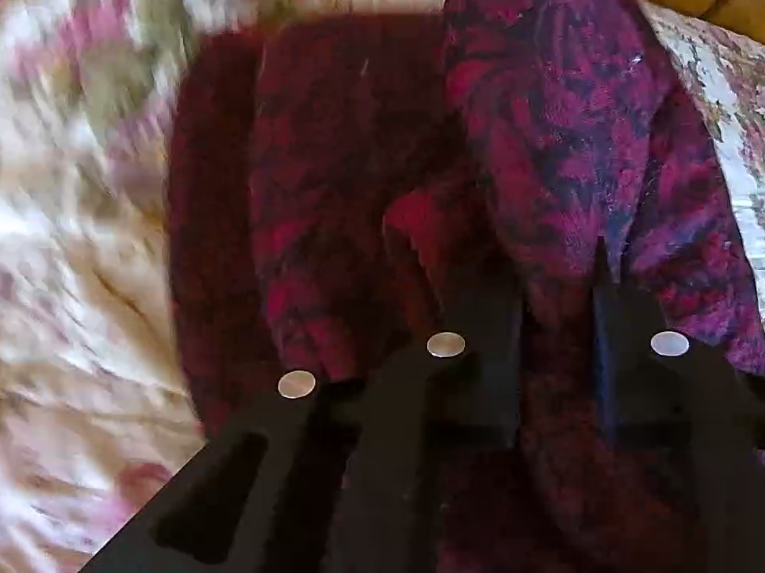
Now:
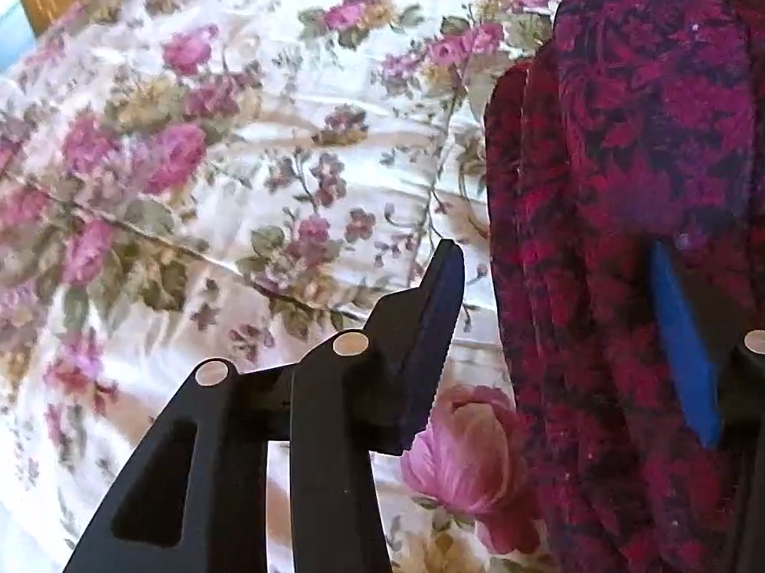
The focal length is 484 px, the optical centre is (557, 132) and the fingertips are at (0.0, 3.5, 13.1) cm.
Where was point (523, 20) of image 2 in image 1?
out of view
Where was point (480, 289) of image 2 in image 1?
[110, 354]
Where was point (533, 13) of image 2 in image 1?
out of view
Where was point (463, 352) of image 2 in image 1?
[117, 425]
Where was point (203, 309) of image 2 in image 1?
out of view
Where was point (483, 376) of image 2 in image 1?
[144, 450]
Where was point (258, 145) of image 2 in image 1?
out of view
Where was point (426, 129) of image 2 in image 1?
[47, 154]
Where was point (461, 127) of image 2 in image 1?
[77, 144]
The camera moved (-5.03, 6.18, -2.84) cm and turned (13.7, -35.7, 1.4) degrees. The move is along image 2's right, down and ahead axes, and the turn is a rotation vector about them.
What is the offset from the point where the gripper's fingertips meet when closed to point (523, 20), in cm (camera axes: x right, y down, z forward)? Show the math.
Match in image 1: out of view, so can't triangulate
Depth by eye: about 35.5 cm
Right of the camera: about -2.5 cm
Down from the camera: about -8.4 cm
From the fingertips = (right, down, depth) - fingertips = (-2.5, -8.4, 35.5) - (0.0, 3.5, 13.1) = (-2.5, -11.9, 22.4) cm
Would closing now pinch that exact spot? no
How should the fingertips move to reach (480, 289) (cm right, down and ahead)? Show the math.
Match in image 1: (110, 354)
Lens distortion: too large to triangulate
Depth by eye: about 20.8 cm
Right of the camera: about -3.5 cm
Down from the camera: about 7.1 cm
From the fingertips = (right, down, depth) - fingertips = (-3.5, 7.1, 20.8) - (0.0, 3.5, 13.1) = (-3.5, 3.6, 7.7) cm
Would closing now pinch that exact spot? no
